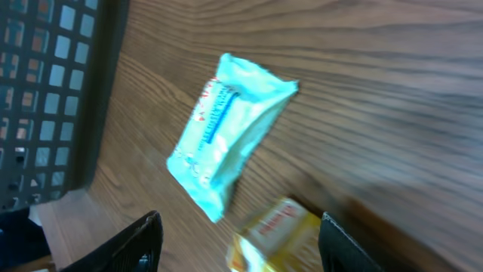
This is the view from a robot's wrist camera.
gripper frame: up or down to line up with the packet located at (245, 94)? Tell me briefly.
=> You'd move up.
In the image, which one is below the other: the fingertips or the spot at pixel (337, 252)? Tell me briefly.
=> In the image, the spot at pixel (337, 252) is below the fingertips.
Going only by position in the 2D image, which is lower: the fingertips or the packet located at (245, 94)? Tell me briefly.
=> In the 2D image, the fingertips appear lower than the packet located at (245, 94).
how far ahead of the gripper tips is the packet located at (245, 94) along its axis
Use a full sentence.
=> Measured along the approach axis, the fingertips are short of the packet located at (245, 94) by 0.115 meters.
